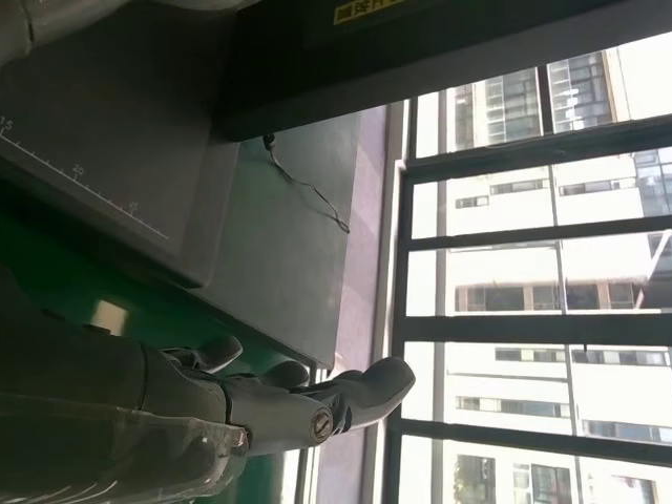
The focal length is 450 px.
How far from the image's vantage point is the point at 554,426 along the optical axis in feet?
6.819

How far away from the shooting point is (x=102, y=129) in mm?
289

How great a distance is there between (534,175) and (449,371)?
113.7cm

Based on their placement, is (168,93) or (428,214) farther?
(428,214)

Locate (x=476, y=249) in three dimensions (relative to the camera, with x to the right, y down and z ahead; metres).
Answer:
(0.751, -0.014, 2.534)

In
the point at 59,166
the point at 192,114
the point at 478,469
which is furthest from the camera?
the point at 478,469

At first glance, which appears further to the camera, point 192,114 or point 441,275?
point 441,275

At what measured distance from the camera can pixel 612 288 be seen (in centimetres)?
221.0

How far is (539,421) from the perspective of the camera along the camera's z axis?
211.1 centimetres

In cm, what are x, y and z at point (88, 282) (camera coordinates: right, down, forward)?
(-19.6, 2.5, 34.0)

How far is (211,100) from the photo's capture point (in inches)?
15.45

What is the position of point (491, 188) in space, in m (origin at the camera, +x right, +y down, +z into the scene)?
(0.857, -0.352, 2.609)

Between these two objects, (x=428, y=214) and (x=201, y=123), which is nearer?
(x=201, y=123)

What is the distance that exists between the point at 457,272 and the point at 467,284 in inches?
3.38

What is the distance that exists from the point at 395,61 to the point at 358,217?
1.958 metres

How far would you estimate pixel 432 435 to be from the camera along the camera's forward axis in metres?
2.262

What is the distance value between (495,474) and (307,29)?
224.0cm

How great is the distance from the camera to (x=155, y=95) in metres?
0.335

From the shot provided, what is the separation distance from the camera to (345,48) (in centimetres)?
34.6

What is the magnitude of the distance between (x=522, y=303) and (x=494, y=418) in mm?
574

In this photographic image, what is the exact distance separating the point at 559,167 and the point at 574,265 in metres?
0.544

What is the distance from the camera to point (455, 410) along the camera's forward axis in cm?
226.5

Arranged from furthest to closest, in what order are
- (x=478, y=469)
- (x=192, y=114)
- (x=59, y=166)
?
(x=478, y=469) > (x=192, y=114) > (x=59, y=166)
